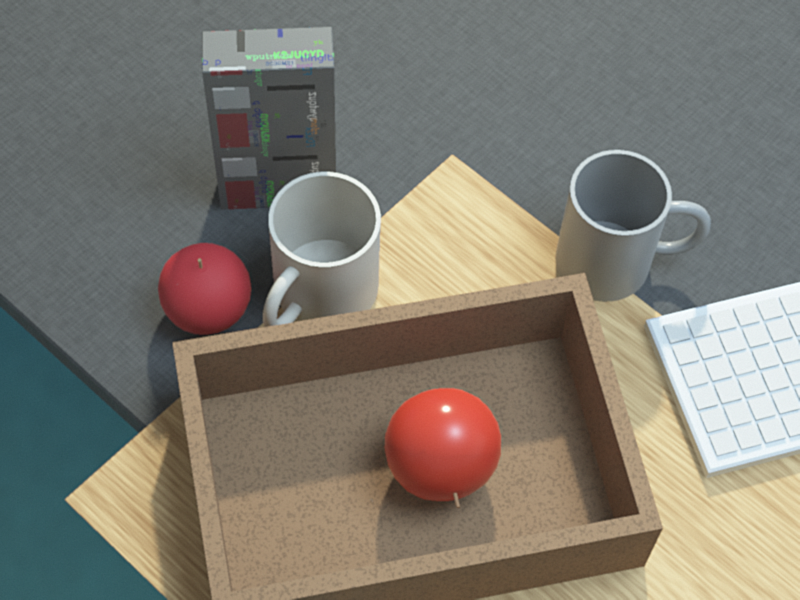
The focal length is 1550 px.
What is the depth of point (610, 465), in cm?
109.0
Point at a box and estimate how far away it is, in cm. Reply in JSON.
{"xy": [268, 109], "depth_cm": 111.9}
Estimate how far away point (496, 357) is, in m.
1.17
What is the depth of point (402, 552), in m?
1.09
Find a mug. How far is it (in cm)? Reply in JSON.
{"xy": [323, 234], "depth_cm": 120.7}
